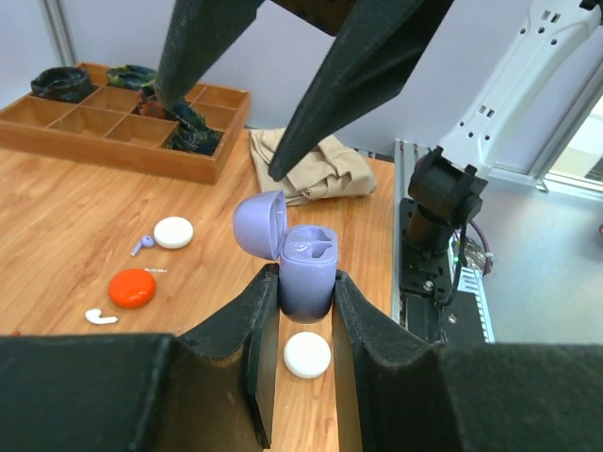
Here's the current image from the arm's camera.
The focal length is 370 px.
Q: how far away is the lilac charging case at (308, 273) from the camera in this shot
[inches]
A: That's 4.7 in.
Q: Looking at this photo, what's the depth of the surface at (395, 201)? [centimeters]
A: It's about 62.9 cm away.
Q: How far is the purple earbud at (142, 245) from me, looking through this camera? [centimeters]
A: The purple earbud at (142, 245) sits about 47.4 cm away.
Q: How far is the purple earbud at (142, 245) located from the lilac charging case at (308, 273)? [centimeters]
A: That's roughly 41.4 cm.
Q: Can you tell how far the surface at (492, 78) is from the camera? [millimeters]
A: It's 412 mm away.
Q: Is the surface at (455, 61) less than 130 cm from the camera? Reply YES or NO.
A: YES
